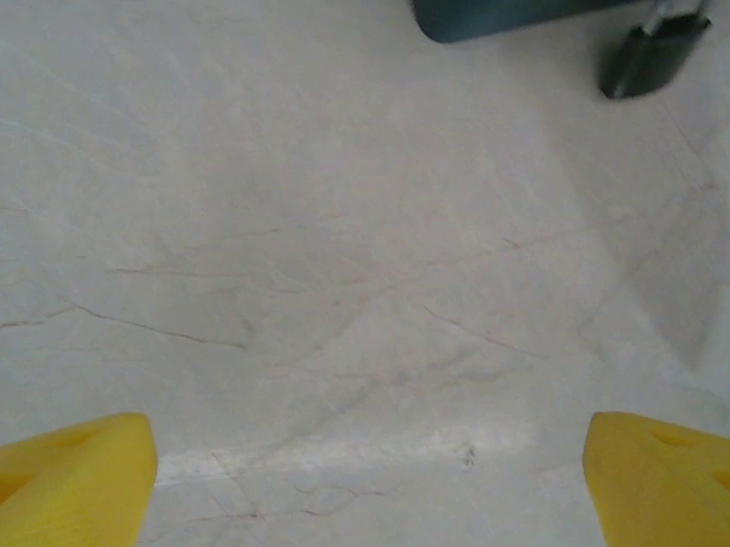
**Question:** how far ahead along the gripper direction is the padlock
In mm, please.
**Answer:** 131

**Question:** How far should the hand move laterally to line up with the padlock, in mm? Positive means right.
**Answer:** 105

